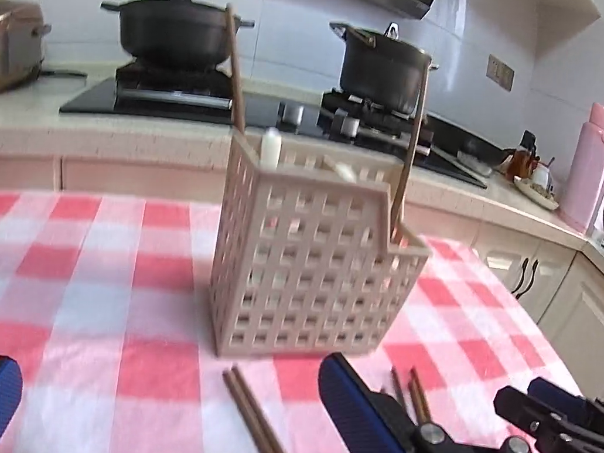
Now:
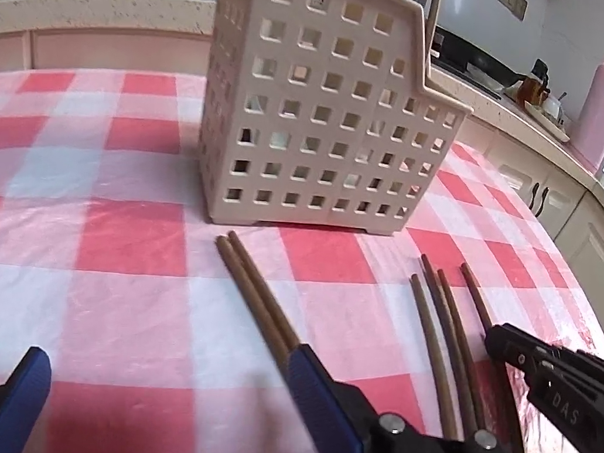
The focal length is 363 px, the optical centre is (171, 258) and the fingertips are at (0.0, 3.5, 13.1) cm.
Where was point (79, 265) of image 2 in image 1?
[119, 393]
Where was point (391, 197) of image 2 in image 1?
[363, 329]
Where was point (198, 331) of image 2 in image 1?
[209, 444]
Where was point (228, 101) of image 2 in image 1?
[234, 273]
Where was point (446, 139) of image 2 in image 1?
[411, 277]
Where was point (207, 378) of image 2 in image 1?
out of view
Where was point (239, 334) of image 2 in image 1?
[239, 445]
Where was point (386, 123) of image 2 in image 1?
[357, 279]
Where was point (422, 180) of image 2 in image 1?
[390, 312]
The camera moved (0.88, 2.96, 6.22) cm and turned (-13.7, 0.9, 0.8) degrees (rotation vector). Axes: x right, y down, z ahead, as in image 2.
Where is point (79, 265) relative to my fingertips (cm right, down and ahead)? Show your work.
In image 1: (119, 393)
Lens distortion: small
Without the rotation = (119, 393) rotated by (13.7, -0.9, -0.8) degrees = (117, 302)
Shift in x = 117 − 79 = 38 px
Pixels from centre = 117 − 171 = -54 px
Depth = (focal length × move right − pixels from centre × move ahead) ÷ shift = (363 × 0.88 − (-54) × 6.22) ÷ 38 = (319.44 − (-335.88)) ÷ 38 = 655.32 ÷ 38 = 17.2 cm
Right of the camera = (x − centre x) × depth ÷ focal length = (79 − 171) × 17.2 ÷ 363 = -4.4 cm
Down from the camera = (y − centre y) × depth ÷ focal length = (265 − 258) × 17.2 ÷ 363 = 0.3 cm
Offset = (right, down, depth) − fingertips = (-4.4, 0.3, 17.2) − (0.0, 3.5, 13.1) = (-4.4, -3.2, 4.1) cm
Between the fingers? no
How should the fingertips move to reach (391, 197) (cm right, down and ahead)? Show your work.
In image 1: (363, 329)
Lens distortion: too large to triangulate
Depth by eye ≈ 19.2 cm
Right of the camera ≈ 13.6 cm
Down from the camera ≈ -3.8 cm
Offset = (right, down, depth) − fingertips = (13.6, -3.8, 19.2) − (0.0, 3.5, 13.1) = (13.6, -7.3, 6.1) cm
Between the fingers? no
